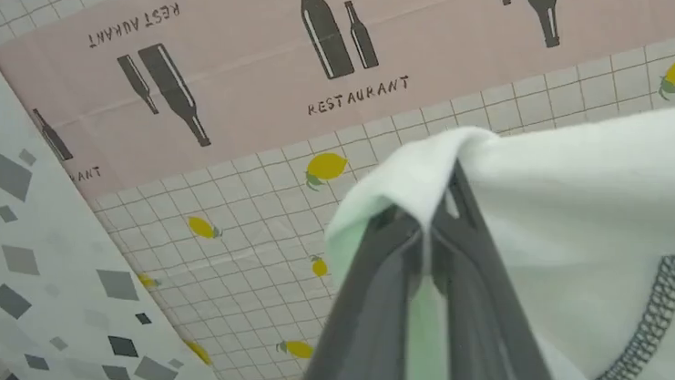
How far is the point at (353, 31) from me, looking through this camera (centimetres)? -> About 66.0 cm
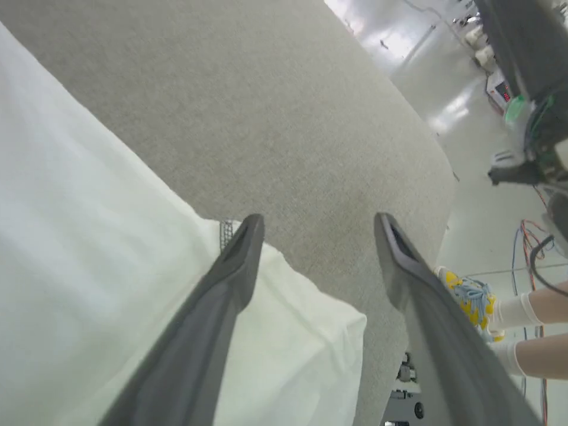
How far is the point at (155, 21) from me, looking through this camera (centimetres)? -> About 21.3 cm
